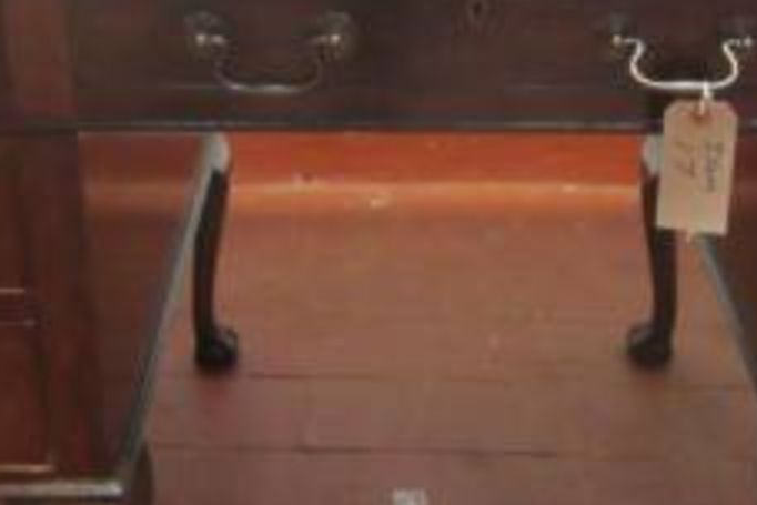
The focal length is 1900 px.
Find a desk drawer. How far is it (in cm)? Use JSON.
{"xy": [445, 43], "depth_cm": 137.2}
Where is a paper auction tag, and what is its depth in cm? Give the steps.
Position in the image: (696, 167)
Endpoints: (690, 231), (705, 99)
Span in pixels = √((705 − 690)² + (231 − 99)²) = 133 px
Actual span ≈ 9.7 cm
Distance = focal length × actual span ÷ span in pixels = 1900 × 9.7 ÷ 133 = 138.6 cm
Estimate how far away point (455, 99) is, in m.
1.39
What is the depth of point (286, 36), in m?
1.36
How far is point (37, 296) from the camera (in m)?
1.45
